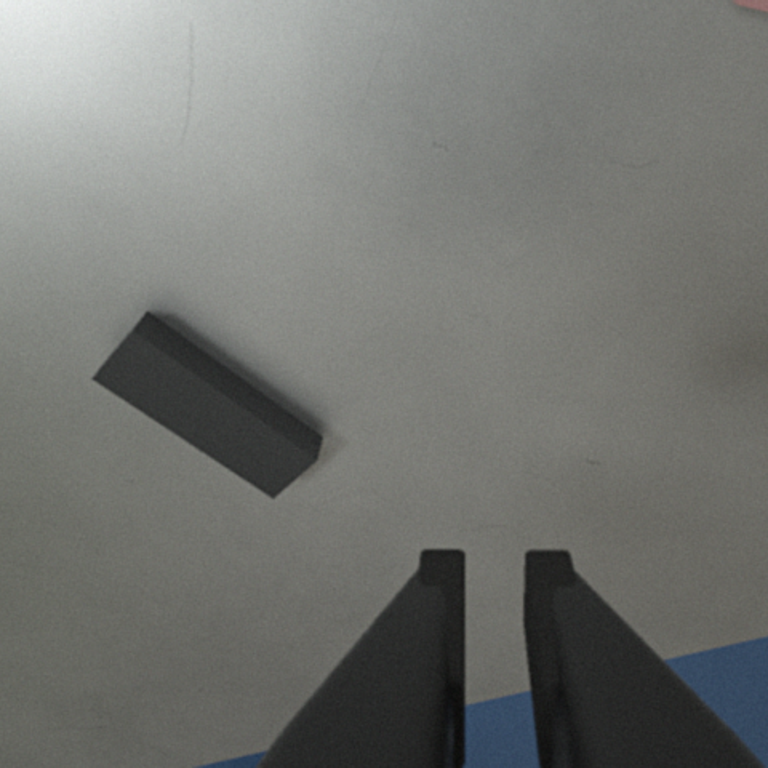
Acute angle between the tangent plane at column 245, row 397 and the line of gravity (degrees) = 1
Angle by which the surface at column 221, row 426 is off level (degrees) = 0
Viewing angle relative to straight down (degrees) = 34
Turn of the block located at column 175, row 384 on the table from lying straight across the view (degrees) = 41
